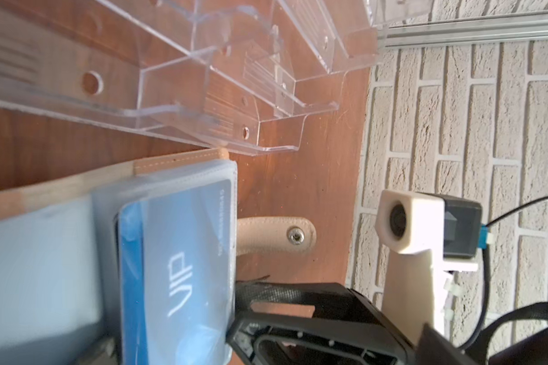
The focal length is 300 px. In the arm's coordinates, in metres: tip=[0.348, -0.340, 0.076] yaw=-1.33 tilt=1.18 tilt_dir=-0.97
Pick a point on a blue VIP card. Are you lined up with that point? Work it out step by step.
Blue VIP card: pixel (177, 268)
Going straight down, the gripper lands at: (183, 313)
Offset right in the image ~ -0.002 m
Offset up in the image ~ 0.017 m
Image right, in the arm's axes = (cos(yaw), sin(yaw)) = (cos(-1.33), sin(-1.33)) = (0.238, -0.971)
Image up, in the arm's axes = (-sin(yaw), cos(yaw)) = (0.971, 0.238)
Move = offset right * image right + offset up * image up = -0.002 * (0.238, -0.971) + 0.017 * (0.971, 0.238) = (0.016, 0.006) m
New position = tip + move = (0.348, -0.340) + (0.016, 0.006) = (0.364, -0.334) m
Length of the move = sqrt(0.016**2 + 0.006**2) = 0.017 m
Lined up (within 0.02 m)? 0.017 < 0.02, so yes
